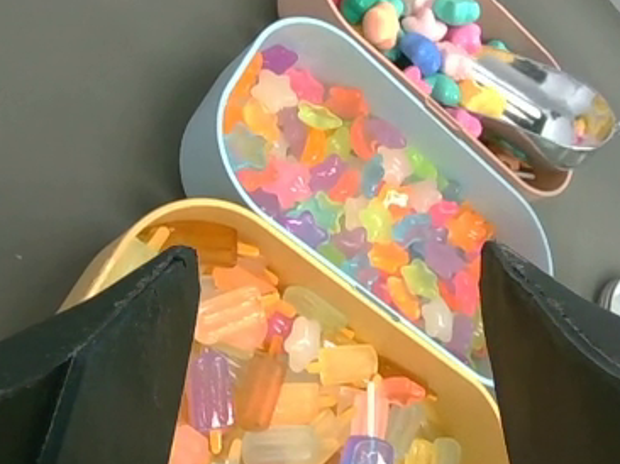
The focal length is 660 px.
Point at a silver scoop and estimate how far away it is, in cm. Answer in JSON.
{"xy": [566, 122], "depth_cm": 35.1}
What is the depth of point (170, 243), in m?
0.232
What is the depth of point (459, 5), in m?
0.354
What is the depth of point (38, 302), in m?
0.222
